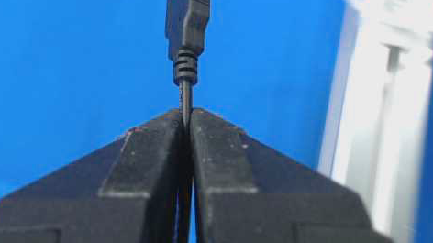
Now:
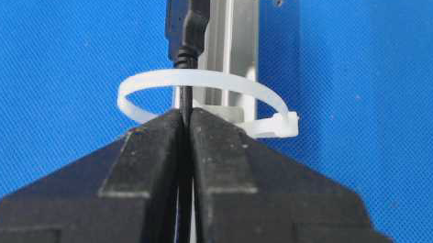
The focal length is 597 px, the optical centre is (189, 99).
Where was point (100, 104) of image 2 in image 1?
out of view
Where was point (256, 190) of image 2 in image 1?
on the gripper
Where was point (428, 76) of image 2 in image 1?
out of view
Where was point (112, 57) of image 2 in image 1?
out of view
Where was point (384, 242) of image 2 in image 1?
on the gripper
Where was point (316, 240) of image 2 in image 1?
on the gripper
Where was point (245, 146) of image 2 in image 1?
on the gripper
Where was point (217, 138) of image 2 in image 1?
on the gripper
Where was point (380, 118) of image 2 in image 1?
out of view
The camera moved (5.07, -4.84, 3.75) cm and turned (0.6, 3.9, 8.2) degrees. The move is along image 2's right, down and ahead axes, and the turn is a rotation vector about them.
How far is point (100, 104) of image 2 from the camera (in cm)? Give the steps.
Match in image 1: out of view, so can't triangulate
Depth by eye ≈ 23.4 cm
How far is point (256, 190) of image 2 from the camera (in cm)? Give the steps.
Match in image 1: it moves with the camera, so can't triangulate
Depth by eye ≈ 9.8 cm
